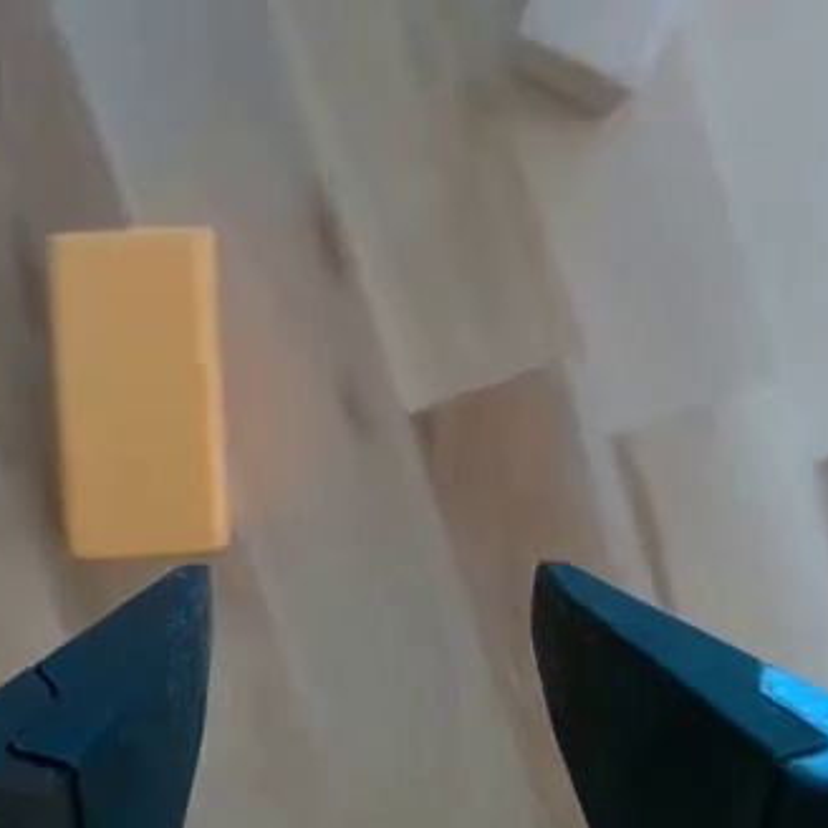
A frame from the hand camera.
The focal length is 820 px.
Q1. How far to go forward till I'm level with the orange block at (x=135, y=382) in centimeters? No need to be exact. Number only.
A1. 5

Q2. How much left-right adjustment before the fingers are lined up with the orange block at (x=135, y=382) in centimeters? No need to be exact.
A2. left by 4

